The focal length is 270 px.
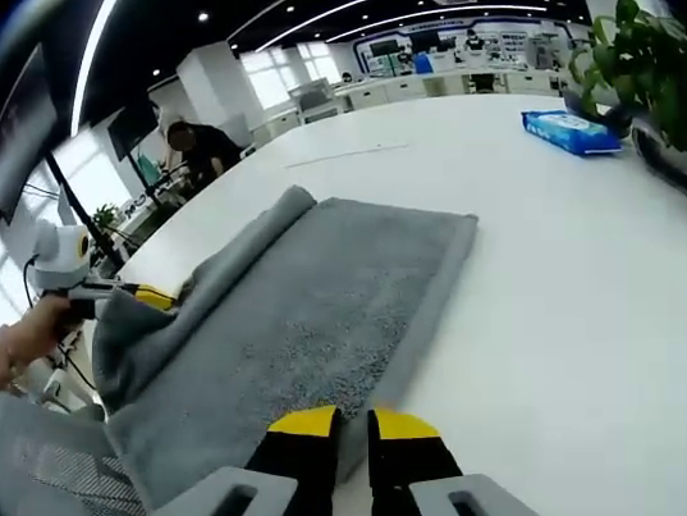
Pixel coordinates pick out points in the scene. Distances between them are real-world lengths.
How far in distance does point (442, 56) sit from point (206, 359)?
10.795 feet

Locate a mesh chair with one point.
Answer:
[58, 466]

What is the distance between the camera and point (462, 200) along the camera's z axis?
10.06 inches

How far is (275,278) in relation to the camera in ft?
0.76

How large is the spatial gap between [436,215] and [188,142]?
6.730 ft

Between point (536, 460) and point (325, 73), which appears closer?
point (536, 460)

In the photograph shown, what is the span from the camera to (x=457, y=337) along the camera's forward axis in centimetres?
14.6

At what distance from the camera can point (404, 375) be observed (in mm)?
128

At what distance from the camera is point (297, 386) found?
141 millimetres

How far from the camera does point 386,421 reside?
87mm

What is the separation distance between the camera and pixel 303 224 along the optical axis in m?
0.29

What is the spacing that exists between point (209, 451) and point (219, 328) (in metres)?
0.11

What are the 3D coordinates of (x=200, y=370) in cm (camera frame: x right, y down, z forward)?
(-11.1, 8.4, 17.3)

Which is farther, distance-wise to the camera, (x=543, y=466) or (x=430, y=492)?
(x=543, y=466)

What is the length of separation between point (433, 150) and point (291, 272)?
31.0 centimetres

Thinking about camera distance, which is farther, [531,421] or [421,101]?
[421,101]

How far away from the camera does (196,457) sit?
0.11m

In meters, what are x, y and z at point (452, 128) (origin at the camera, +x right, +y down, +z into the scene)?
(0.214, -0.263, 0.465)
